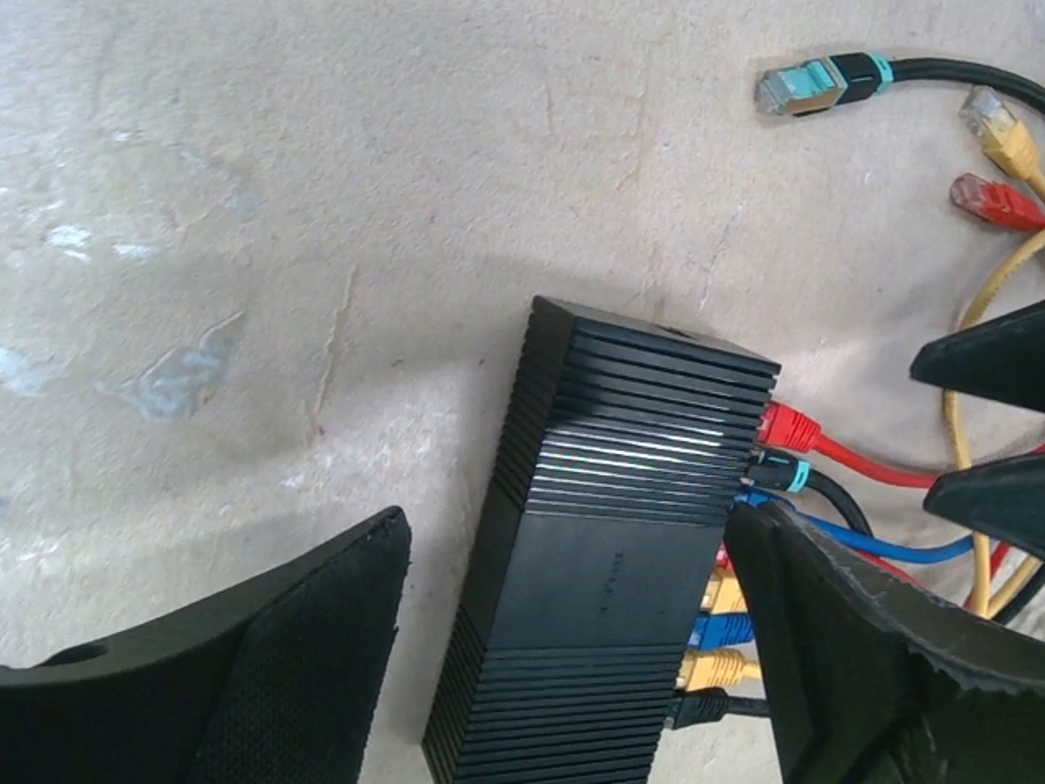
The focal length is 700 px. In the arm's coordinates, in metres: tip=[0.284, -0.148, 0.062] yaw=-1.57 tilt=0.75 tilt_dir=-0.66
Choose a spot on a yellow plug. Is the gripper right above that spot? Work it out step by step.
Yellow plug: at (720, 668)
Spot straight below the gripper: (528, 467)
Offset right in the picture ≈ 0.069 m
Offset up in the picture ≈ -0.086 m
Picture right, in the arm's axes = (cos(yaw), sin(yaw)) = (cos(-1.57), sin(-1.57)) = (0.001, -1.000)
Picture up, in the arm's axes = (-sin(yaw), cos(yaw)) = (1.000, 0.001)
Move = offset right × picture right + offset up × picture up = 0.069 × (0.001, -1.000) + (-0.086) × (1.000, 0.001) = (-0.086, -0.069) m
New position = tip + move = (0.284, -0.148) + (-0.086, -0.069) = (0.198, -0.217) m
Length of the move = √((-0.086)² + (-0.069)²) = 0.110 m
Lined up (within 0.02 m)? 0.110 ≥ 0.02, so no
